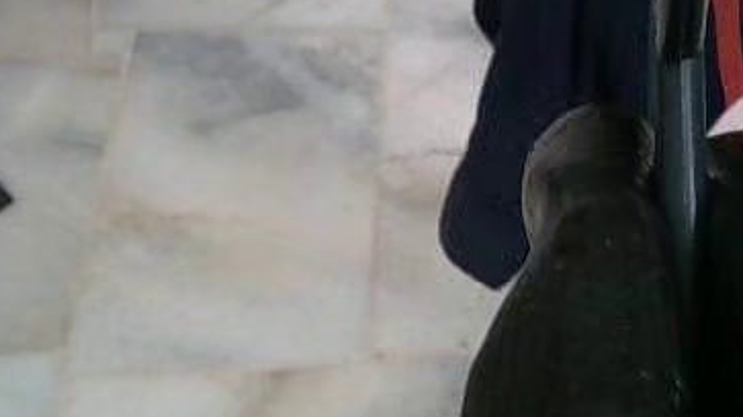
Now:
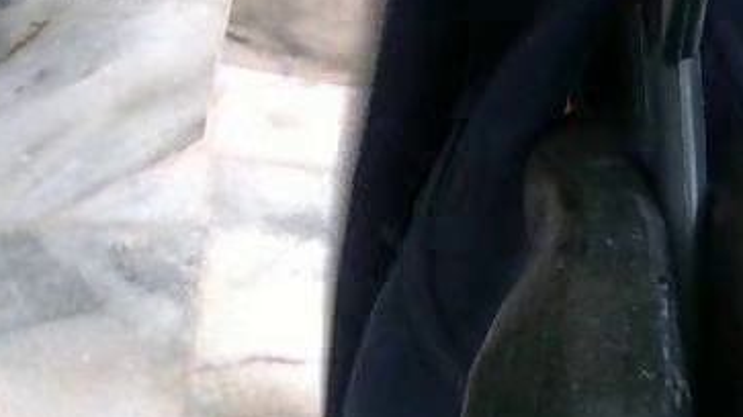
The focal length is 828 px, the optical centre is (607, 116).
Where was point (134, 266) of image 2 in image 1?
[324, 67]
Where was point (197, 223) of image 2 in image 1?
[376, 28]
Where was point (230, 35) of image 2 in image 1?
out of view
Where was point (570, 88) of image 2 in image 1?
moved
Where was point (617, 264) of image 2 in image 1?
on the gripper
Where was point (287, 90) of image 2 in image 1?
out of view
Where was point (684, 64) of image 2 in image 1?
on the gripper
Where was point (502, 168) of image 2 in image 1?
on the gripper
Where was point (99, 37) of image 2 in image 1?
out of view
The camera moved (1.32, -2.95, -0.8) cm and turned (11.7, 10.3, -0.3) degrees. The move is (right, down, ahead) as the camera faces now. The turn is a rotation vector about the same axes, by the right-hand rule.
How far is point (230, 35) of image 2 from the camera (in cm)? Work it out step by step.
Same point in image 1: out of view, so can't triangulate
Depth ≈ 99.6 cm
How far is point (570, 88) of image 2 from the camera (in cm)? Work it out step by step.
Same point in image 1: it moved, so can't triangulate
Depth ≈ 9.8 cm
